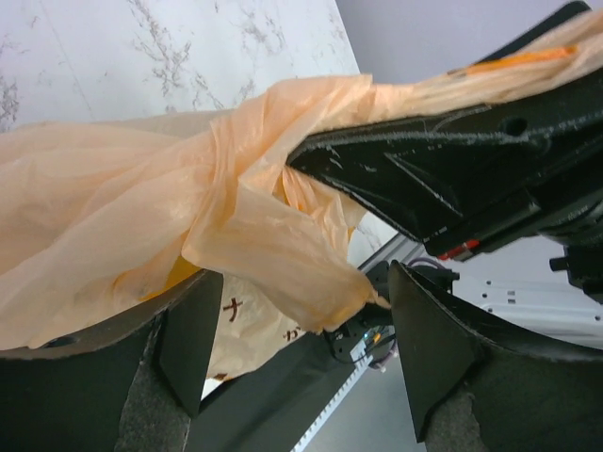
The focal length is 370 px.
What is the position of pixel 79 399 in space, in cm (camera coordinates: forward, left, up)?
(6.4, 4.0, -3.0)

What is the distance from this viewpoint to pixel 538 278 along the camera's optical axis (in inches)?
26.60

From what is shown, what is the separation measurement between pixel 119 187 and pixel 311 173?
7.1cm

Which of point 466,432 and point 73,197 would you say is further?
point 73,197

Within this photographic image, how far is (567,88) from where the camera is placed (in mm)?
126

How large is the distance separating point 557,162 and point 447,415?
0.101m

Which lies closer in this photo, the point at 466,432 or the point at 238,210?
the point at 466,432

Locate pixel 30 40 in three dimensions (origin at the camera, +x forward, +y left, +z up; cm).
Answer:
(30.4, 23.0, 15.6)

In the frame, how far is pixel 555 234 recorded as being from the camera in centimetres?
19.5

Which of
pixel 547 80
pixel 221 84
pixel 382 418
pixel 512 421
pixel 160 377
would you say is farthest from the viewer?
pixel 382 418

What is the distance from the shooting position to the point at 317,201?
0.498ft

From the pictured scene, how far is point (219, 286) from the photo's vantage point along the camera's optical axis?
0.493 feet

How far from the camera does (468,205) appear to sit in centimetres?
16.0

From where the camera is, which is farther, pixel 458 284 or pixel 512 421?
pixel 458 284

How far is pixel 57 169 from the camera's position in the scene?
5.92 inches

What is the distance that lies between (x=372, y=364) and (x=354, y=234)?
8.06 inches

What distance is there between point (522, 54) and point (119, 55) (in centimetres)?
36.1

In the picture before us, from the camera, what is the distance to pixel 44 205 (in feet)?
0.498

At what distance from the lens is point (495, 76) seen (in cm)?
13.4

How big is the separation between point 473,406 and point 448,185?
10.2 centimetres

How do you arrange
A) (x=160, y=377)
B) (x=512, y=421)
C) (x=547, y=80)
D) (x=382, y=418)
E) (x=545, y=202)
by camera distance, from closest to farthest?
(x=512, y=421), (x=160, y=377), (x=547, y=80), (x=545, y=202), (x=382, y=418)

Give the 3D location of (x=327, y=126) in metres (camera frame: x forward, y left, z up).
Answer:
(0.134, -0.007, 0.037)

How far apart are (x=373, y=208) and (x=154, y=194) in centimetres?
8.8
